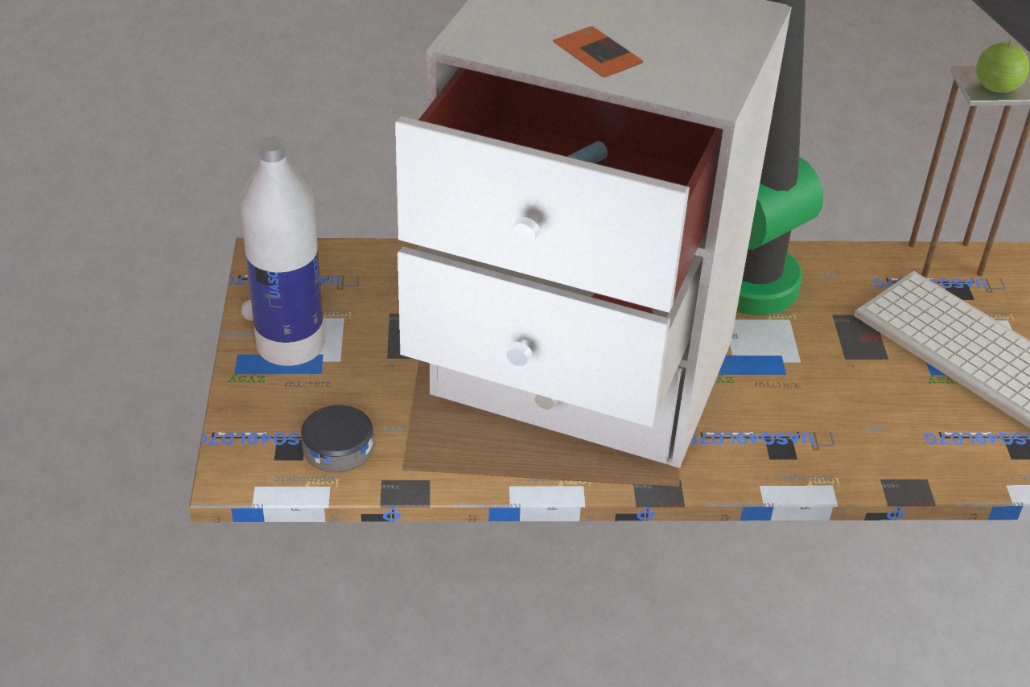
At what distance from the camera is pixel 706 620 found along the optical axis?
8.207 ft

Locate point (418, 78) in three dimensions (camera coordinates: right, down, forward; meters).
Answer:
(-0.249, -0.682, 3.739)

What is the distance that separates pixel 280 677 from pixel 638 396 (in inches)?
43.99

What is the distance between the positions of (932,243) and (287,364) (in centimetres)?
88.7

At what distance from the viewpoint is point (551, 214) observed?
1.42 meters

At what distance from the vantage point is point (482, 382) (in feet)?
5.77

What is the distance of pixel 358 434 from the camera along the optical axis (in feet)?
5.65

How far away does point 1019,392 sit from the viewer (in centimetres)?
183.9

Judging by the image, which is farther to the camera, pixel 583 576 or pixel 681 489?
pixel 583 576

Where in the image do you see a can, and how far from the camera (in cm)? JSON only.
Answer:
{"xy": [337, 438], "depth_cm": 171.5}

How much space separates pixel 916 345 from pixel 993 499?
258 millimetres

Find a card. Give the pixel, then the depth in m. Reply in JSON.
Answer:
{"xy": [598, 51], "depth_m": 1.498}

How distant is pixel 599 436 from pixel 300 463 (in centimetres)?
35.9

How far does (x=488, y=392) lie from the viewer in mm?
1765

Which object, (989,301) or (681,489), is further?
(989,301)

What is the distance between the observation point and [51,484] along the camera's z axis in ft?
8.79

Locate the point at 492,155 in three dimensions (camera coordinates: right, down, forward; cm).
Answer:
(-2.2, -18.1, 139.9)

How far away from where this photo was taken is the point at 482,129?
5.419 ft

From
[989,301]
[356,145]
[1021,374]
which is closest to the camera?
[1021,374]
